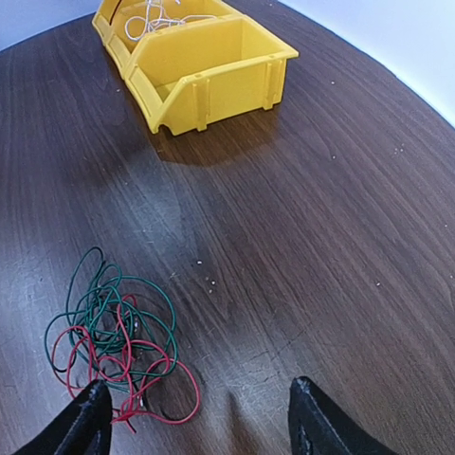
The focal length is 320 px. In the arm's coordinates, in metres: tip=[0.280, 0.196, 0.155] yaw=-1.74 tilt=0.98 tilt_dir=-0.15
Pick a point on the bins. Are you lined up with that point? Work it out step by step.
Bins: pixel (205, 57)
Going straight down, the gripper lands at: (207, 404)
Offset right in the image ~ 0.009 m
Offset up in the image ~ 0.397 m
Image right, in the arm's axes = (cos(yaw), sin(yaw)) = (cos(-1.74), sin(-1.74)) = (-0.168, -0.986)
Image up, in the arm's axes = (-sin(yaw), cos(yaw)) = (0.986, -0.168)
Move = offset right * image right + offset up * image up = 0.009 * (-0.168, -0.986) + 0.397 * (0.986, -0.168) = (0.390, -0.076) m
Goal = tip + move = (0.280, 0.196) + (0.390, -0.076) = (0.670, 0.120) m
Distance to move = sqrt(0.390**2 + (-0.076)**2) = 0.397 m
Lined up (within 0.02 m)? 0.397 >= 0.02, so no
